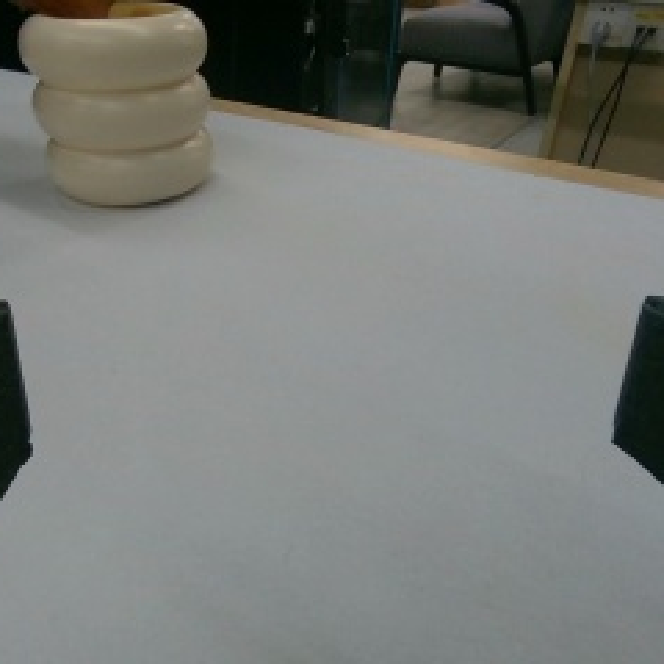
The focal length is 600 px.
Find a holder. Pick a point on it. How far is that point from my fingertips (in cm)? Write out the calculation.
Where the fingertips would meet: at (325, 367), depth ≈ 11.2 cm
Holder: at (120, 112), depth ≈ 32.0 cm
Ahead = object depth - fingertip depth = 32.0 - 11.2 = 20.8 cm
Right of the fingertips ≈ -9.3 cm
Down from the fingertips ≈ -12.4 cm
Distance = √(ahead² + right² + down²) = √(20.8² + (-9.3)² + (-12.4)²) = 25.9 cm
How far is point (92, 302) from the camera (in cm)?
26.9
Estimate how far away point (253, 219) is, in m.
0.34
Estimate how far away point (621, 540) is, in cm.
16.6
